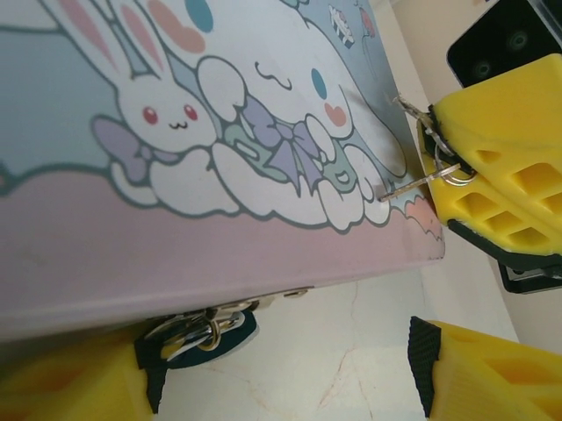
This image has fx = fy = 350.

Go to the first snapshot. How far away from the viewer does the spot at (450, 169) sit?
The spot at (450, 169) appears at a camera distance of 9.8 centimeters.
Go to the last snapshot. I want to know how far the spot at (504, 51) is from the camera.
The spot at (504, 51) is at a depth of 16.1 centimeters.
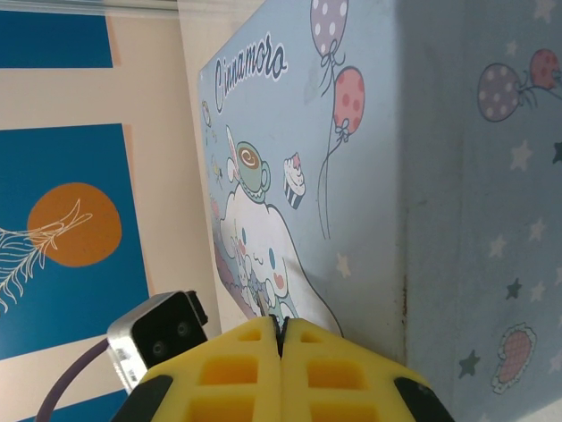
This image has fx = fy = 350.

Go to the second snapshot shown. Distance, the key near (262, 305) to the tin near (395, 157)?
The straight-line distance between the key near (262, 305) and the tin near (395, 157) is 10.0 centimeters.
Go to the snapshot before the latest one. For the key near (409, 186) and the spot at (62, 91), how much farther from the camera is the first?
The key near (409, 186) is farther from the camera than the spot at (62, 91) by 6.3 centimeters.
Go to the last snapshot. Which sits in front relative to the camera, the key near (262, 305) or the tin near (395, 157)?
Weighing the key near (262, 305) against the tin near (395, 157) for camera distance, the nearer is the tin.
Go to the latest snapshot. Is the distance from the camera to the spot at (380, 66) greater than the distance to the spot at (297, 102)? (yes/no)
no
